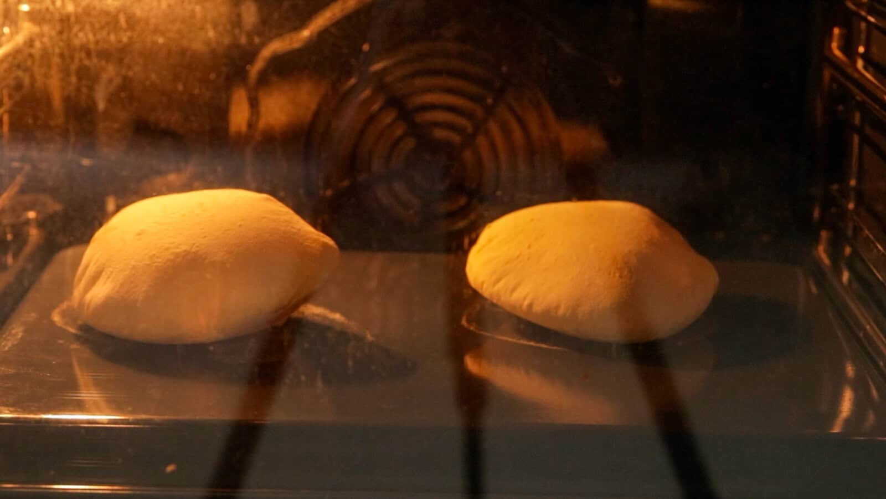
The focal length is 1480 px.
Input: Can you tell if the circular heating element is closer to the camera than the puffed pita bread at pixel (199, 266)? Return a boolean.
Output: false
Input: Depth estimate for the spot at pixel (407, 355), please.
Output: 34.6 in
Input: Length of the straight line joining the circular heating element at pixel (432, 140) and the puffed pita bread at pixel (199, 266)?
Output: 8.2 in
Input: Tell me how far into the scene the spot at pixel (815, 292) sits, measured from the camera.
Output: 38.4 in
